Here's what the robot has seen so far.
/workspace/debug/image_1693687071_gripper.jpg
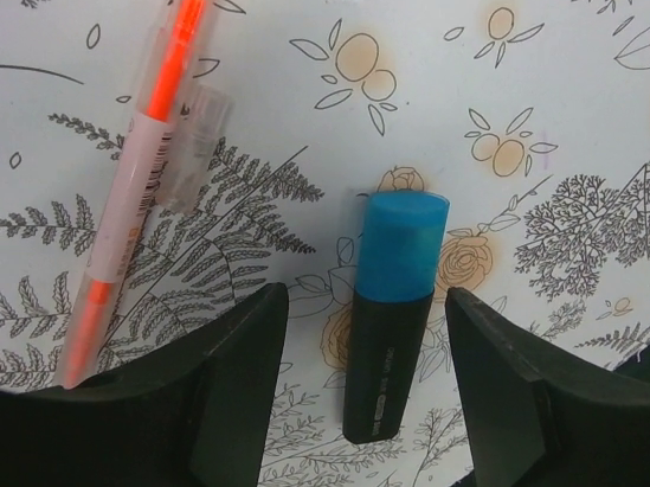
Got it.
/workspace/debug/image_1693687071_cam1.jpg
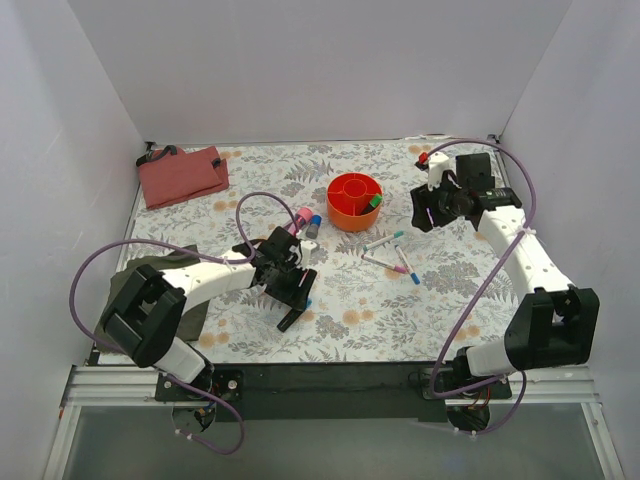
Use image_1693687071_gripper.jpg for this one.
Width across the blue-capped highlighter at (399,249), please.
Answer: Roughly 2.5 cm.
